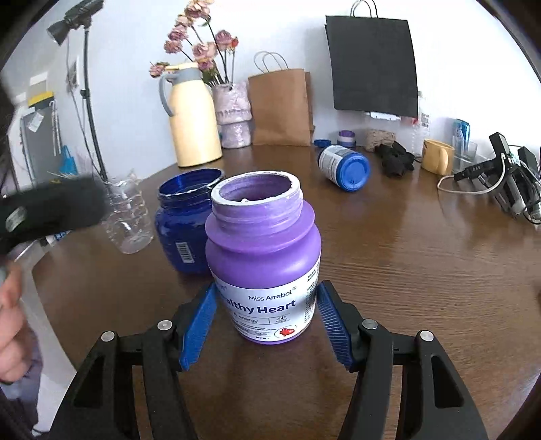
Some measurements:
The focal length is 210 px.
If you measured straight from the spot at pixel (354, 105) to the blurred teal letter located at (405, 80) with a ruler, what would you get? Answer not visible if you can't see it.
not visible

Is the spot at pixel (174, 390) in front of the spot at pixel (313, 164), as seen from the camera? Return a boolean.
True

Where in the image can you see the brown table? Answer not visible if you can't see it.
(423, 270)

Give a pixel on a blue jar, and its distance along the optical axis in centimeters. Answer not visible if you can't see it.
(182, 219), 15.0cm

Could you check which is nearer to the camera, the spot at pixel (142, 113) or the spot at pixel (218, 267)?
The spot at pixel (218, 267).

How far from the camera would you say the purple jar located at (263, 257) is? Answer not visible if you can't see it.
8.8cm.

